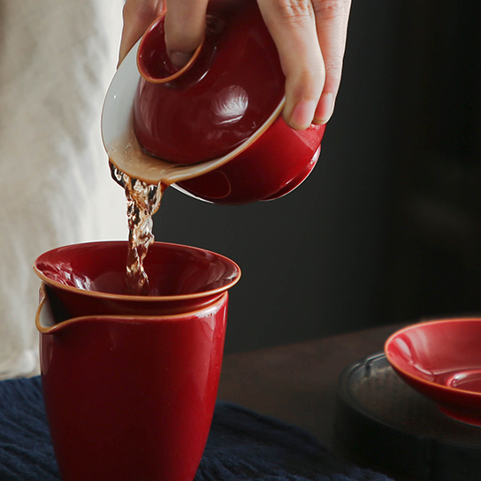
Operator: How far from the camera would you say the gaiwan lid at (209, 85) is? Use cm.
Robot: Around 50.0 centimetres
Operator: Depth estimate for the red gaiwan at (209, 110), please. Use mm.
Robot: Around 497 millimetres
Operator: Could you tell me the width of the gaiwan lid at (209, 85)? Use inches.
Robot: Around 3.0 inches
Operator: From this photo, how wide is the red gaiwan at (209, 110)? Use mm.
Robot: Around 92 millimetres
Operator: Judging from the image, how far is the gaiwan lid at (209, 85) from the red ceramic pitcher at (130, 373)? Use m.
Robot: Around 0.125 metres
